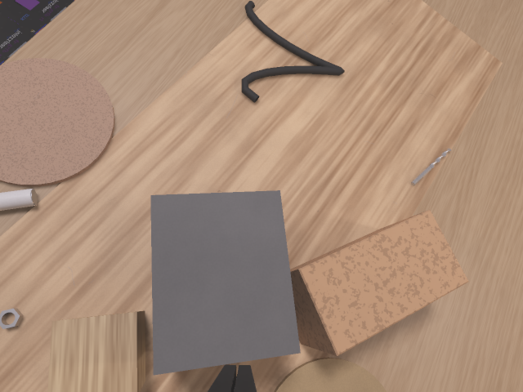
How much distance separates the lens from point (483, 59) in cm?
33.6

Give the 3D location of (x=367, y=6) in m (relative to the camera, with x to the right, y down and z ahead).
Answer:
(0.099, -0.178, 0.324)

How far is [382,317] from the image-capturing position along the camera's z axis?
179mm

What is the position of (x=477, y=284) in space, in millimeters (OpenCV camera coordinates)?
(163, 67, 262)

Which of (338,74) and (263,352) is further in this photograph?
(338,74)

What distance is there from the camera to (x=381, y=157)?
277 mm

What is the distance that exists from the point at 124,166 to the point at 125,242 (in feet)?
0.168

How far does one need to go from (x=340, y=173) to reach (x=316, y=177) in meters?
0.020

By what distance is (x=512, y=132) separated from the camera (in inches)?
12.45

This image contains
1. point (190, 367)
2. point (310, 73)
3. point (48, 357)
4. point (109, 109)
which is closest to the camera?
point (190, 367)

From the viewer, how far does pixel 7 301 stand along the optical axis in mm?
195

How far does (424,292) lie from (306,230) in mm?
86

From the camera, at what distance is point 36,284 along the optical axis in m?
0.201

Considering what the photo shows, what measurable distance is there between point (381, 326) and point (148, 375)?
13.3cm

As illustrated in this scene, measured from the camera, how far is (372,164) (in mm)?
274

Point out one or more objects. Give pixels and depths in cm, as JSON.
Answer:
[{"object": "box", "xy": [373, 283], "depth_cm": 18.3}, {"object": "block", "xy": [220, 280], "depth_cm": 14.8}, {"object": "coaster", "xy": [50, 122], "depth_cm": 22.6}, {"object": "nut", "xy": [16, 321], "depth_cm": 18.9}]

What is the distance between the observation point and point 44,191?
0.712 ft

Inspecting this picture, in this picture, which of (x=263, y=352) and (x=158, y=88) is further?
(x=158, y=88)
